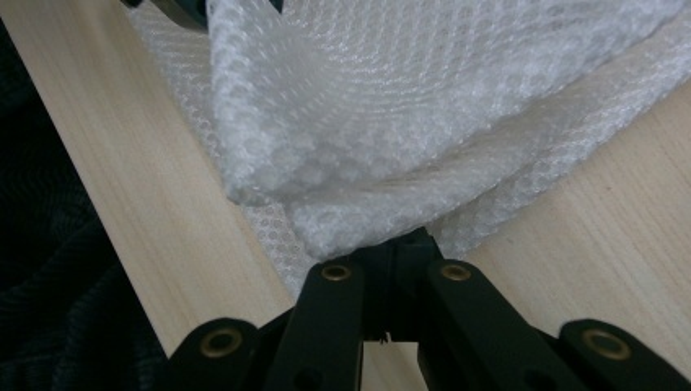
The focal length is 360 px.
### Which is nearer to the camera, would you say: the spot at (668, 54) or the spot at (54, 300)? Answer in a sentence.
Checking the spot at (668, 54) against the spot at (54, 300), the one with less depth is the spot at (668, 54).

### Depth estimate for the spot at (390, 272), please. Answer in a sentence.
The distance between the camera and the spot at (390, 272) comes out to 2.8 inches.

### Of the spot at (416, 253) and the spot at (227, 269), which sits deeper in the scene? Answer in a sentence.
In terms of distance to the camera, between the spot at (416, 253) and the spot at (227, 269) the larger belongs to the spot at (227, 269).

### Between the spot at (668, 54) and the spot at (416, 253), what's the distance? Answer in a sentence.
Between the spot at (668, 54) and the spot at (416, 253), the distance is 3.6 inches.

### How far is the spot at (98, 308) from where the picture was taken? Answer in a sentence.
From the look of it, the spot at (98, 308) is 5.7 inches from the camera.

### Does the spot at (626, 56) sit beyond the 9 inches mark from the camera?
no

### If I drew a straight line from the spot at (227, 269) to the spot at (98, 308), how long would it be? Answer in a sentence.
A straight line from the spot at (227, 269) to the spot at (98, 308) would be 2.8 inches long.

